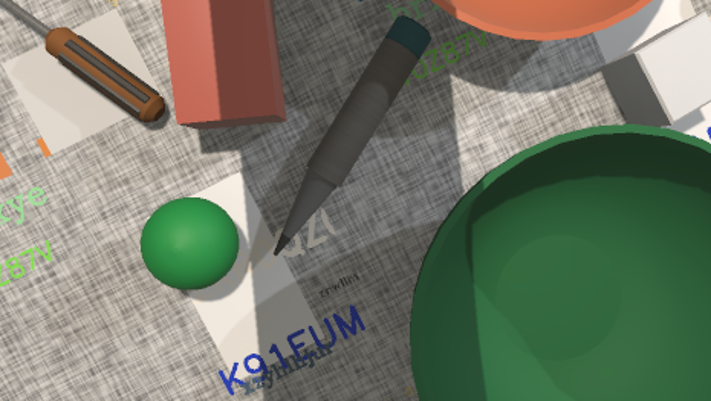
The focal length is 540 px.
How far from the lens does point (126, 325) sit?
25.8 cm

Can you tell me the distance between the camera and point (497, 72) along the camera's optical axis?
25.1 centimetres

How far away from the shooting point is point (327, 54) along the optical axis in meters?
0.25

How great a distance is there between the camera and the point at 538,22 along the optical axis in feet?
0.73

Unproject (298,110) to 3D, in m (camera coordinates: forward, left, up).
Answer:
(0.252, 0.026, 0.041)

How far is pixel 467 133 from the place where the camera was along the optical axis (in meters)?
0.25

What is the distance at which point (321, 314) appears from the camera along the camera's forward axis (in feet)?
0.84

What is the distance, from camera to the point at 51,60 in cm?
25.2

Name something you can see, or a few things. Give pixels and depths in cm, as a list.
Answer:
- bowl (615,319): 25.2 cm
- screwdriver (80,55): 23.7 cm
- marker (357,120): 23.4 cm
- block (220,34): 22.1 cm
- ball (190,244): 21.6 cm

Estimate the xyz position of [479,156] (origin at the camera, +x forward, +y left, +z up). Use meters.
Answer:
(0.253, -0.058, 0.020)

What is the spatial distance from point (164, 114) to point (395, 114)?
10.5 cm

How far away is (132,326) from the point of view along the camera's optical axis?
258 millimetres
